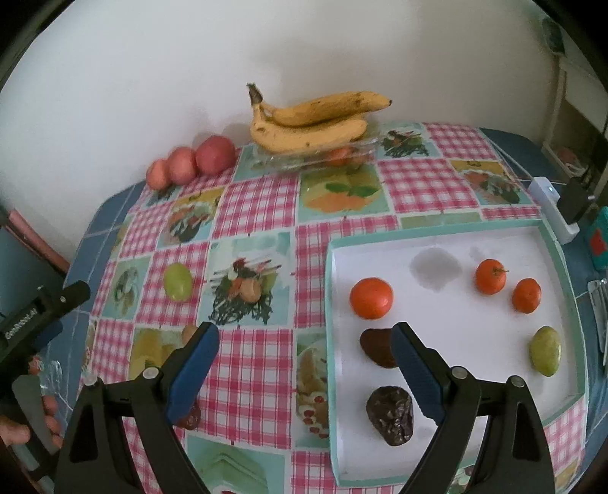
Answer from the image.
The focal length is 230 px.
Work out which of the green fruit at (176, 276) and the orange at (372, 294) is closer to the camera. The orange.
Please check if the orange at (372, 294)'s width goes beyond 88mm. No.
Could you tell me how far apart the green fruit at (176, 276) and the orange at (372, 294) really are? 225mm or so.
